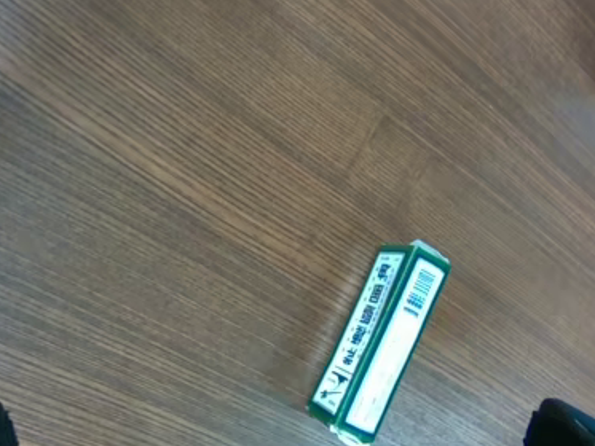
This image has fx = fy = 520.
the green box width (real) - 4 cm.
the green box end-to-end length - 10 cm.
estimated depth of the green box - 24 cm.
